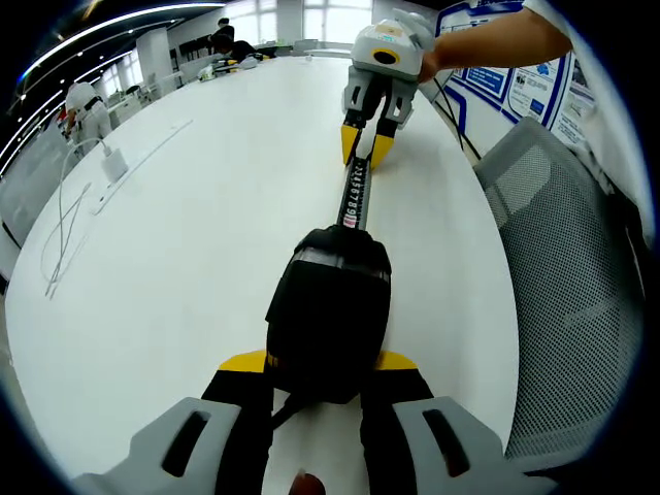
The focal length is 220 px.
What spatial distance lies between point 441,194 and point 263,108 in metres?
0.385

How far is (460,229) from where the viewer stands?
20.8cm

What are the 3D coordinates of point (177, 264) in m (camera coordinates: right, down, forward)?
(-0.134, 0.013, 0.167)

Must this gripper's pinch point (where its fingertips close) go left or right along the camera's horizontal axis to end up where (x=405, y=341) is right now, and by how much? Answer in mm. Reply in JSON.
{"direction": "right", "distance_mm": 56}

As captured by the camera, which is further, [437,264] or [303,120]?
[303,120]

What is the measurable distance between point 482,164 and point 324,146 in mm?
269

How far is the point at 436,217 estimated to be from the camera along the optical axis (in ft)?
0.705

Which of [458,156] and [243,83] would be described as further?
[243,83]

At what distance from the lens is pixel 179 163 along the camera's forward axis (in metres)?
0.261

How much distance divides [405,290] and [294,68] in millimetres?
1066

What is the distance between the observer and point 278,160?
25.8cm

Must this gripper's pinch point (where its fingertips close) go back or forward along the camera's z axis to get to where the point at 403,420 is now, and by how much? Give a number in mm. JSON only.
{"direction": "back", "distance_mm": 64}

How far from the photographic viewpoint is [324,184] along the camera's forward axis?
9.17 inches

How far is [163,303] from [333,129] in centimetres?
33.6

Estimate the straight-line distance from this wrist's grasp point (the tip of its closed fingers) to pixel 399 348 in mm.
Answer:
57

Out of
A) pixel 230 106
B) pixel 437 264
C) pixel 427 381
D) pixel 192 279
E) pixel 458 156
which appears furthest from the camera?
pixel 230 106

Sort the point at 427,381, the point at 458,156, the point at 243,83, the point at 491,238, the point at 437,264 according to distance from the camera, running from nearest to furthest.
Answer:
the point at 427,381 → the point at 437,264 → the point at 491,238 → the point at 458,156 → the point at 243,83

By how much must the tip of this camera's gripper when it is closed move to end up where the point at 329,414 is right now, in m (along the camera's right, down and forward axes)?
(0.000, 0.047, -0.004)

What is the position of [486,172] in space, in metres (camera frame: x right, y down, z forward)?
(0.274, -0.131, 0.276)

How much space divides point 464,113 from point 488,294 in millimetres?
3222

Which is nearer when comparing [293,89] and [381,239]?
[381,239]

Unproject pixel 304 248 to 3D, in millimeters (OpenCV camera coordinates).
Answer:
(-7, -1, 76)

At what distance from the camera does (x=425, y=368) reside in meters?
0.129

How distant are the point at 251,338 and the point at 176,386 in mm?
74

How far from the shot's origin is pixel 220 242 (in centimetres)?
18.3

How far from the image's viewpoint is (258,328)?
14.3 centimetres

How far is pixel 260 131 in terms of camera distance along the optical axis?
311 millimetres
